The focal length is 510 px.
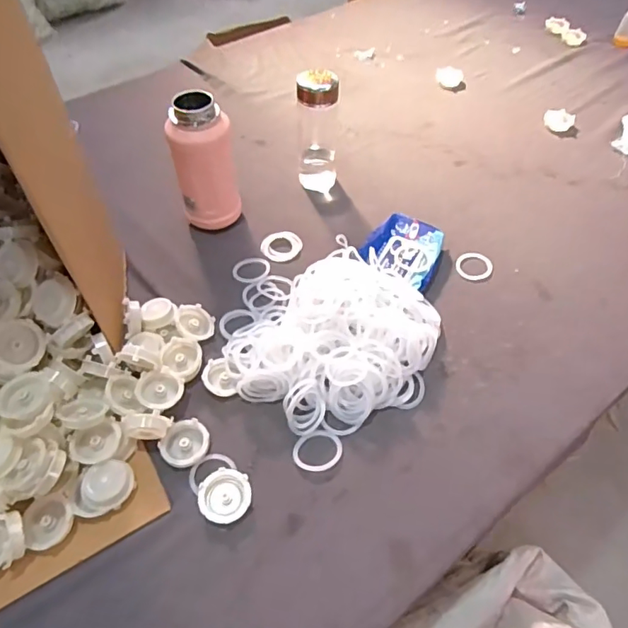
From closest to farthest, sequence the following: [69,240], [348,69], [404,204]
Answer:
1. [69,240]
2. [404,204]
3. [348,69]

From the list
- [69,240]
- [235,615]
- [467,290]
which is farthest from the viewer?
[467,290]

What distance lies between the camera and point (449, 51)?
136.6 cm

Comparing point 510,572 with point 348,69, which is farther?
point 348,69

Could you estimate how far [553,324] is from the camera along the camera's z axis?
76.9cm

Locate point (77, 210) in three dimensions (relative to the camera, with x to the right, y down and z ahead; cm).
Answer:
(-28.1, -12.3, 60.9)

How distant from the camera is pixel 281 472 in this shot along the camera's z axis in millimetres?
620

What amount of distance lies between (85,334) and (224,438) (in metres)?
0.220

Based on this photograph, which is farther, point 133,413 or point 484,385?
point 484,385

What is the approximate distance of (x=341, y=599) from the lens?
1.754 ft

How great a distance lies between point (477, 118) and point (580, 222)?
1.184 feet

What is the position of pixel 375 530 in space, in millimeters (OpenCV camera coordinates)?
(69, 244, 577)

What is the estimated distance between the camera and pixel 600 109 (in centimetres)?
114.8

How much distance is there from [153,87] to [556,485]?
1.428m

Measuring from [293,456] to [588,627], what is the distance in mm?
439

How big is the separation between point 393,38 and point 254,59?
0.401 meters

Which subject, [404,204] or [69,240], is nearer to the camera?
[69,240]

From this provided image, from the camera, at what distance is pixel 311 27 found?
57.01 inches

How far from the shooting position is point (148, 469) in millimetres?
618

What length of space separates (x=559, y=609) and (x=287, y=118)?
3.336 ft

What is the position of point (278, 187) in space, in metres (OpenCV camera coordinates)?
(-0.068, -0.243, 0.981)

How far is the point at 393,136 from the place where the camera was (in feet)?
3.577

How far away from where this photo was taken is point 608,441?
1402 millimetres
